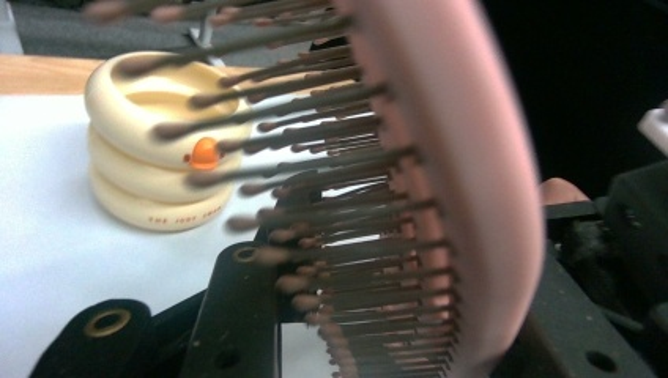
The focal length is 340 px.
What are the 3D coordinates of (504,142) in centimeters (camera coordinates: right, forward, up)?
(2.3, 4.6, 0.6)

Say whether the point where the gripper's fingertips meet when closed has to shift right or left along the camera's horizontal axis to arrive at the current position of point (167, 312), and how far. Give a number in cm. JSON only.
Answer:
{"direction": "left", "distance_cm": 4.2}

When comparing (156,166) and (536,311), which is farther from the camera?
(156,166)

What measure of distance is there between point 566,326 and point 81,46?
5.811 feet

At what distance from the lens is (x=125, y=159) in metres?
0.207

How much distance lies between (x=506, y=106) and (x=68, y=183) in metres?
0.302

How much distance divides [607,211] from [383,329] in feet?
0.407

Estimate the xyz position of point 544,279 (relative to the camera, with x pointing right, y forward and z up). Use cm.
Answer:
(4.2, 6.7, -1.8)

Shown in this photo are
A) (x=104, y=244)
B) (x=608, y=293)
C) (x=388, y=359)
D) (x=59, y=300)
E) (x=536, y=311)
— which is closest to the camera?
(x=536, y=311)

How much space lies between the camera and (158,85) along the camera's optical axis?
25.2cm

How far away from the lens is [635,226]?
0.401 ft

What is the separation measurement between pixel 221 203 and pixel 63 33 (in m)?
1.610

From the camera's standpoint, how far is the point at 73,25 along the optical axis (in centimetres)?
141.9

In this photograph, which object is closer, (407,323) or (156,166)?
(407,323)

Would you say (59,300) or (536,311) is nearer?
(536,311)

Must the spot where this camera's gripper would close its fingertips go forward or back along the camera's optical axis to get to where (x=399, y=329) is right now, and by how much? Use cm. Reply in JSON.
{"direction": "back", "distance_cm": 4.0}

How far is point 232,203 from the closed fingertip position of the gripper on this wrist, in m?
0.213

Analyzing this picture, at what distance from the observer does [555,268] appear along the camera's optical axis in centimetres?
7.0

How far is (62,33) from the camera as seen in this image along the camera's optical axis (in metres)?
1.359

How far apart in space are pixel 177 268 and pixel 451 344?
0.218 meters

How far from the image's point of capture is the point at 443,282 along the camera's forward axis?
6.2 centimetres

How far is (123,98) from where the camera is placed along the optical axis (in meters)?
0.193

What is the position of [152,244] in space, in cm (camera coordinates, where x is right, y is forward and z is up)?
(-13.1, 24.6, -4.0)

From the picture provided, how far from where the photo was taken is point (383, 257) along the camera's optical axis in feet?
0.222

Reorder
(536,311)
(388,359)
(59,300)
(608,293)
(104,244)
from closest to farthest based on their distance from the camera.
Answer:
(536,311), (388,359), (608,293), (59,300), (104,244)

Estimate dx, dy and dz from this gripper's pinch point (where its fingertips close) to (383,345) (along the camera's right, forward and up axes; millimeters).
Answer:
(2, -35, -28)

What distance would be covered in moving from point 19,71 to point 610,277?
48.6 cm
